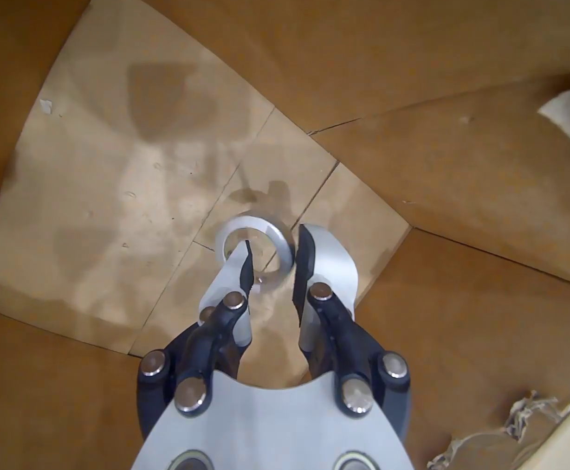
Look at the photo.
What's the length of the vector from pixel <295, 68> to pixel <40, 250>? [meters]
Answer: About 0.194 meters apart.
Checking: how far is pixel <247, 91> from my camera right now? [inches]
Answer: That's 5.9 inches.
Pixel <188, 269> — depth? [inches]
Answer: It's about 7.0 inches away.
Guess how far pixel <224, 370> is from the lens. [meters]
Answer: That's 0.074 meters.
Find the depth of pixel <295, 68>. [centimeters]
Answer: Somewhere near 9.9 centimeters.
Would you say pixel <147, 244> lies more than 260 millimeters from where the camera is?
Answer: No
